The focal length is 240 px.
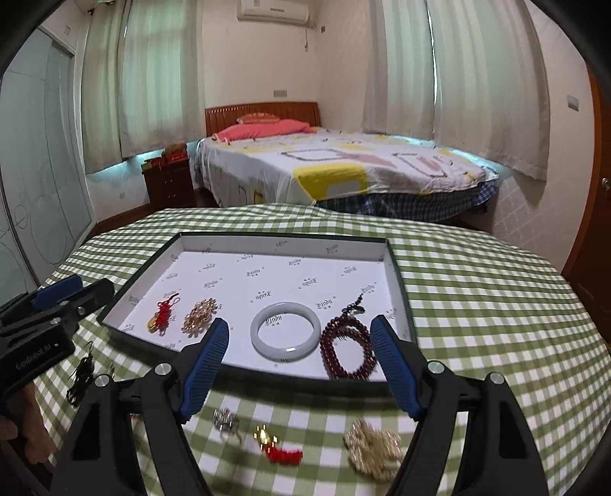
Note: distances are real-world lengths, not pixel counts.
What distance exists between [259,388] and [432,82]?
78.90 inches

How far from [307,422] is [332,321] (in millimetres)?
103

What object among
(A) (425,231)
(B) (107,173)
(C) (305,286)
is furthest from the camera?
(B) (107,173)

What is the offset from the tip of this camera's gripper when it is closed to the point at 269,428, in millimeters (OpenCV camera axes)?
(-23, 91, 17)

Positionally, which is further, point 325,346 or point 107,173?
point 107,173

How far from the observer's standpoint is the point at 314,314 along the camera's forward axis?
0.234 m

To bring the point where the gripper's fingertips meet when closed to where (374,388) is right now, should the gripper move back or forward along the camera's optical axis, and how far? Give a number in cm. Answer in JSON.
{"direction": "forward", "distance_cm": 2.2}

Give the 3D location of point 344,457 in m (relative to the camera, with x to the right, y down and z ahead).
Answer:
(0.034, 0.142, 0.122)

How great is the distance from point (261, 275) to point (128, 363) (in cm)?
20.2

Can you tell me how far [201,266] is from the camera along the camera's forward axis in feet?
1.076

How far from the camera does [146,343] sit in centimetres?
17.2

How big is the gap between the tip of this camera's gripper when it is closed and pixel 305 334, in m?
0.101

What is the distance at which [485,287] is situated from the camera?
0.854ft

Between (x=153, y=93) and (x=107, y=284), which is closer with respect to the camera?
(x=107, y=284)

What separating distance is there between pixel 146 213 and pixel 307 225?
90.80 inches

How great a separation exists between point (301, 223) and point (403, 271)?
198mm

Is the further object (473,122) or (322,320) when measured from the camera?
(473,122)

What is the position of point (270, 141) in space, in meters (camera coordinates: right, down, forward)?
(-0.184, -0.792, 1.393)

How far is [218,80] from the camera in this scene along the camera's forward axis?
5.959ft

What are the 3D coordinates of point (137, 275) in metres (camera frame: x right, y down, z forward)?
(-0.218, 0.019, 0.264)

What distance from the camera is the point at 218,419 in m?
0.146

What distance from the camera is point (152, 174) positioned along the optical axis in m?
1.697

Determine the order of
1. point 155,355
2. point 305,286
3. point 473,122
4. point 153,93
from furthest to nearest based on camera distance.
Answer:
1. point 153,93
2. point 473,122
3. point 305,286
4. point 155,355

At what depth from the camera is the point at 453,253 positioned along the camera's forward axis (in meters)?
0.335

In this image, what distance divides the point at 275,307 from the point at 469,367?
215 millimetres

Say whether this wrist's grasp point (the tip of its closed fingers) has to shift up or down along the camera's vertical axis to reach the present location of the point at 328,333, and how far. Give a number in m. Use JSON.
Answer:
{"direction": "down", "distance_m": 0.031}

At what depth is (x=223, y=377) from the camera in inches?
7.13
